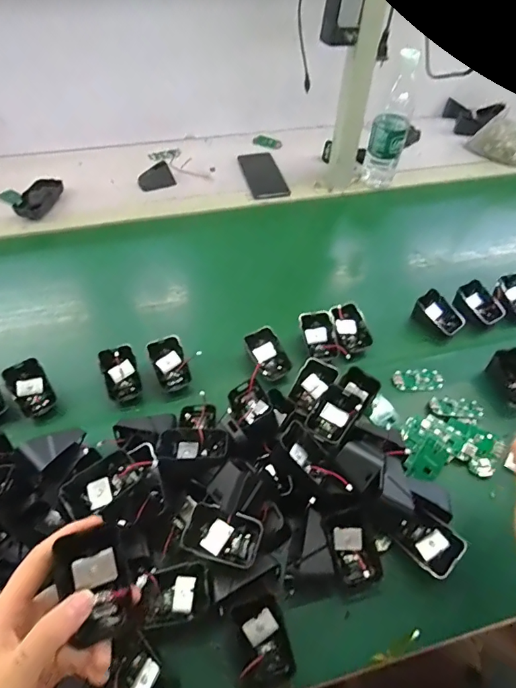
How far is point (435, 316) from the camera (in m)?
0.614
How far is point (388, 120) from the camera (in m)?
0.753
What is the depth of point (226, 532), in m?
0.397
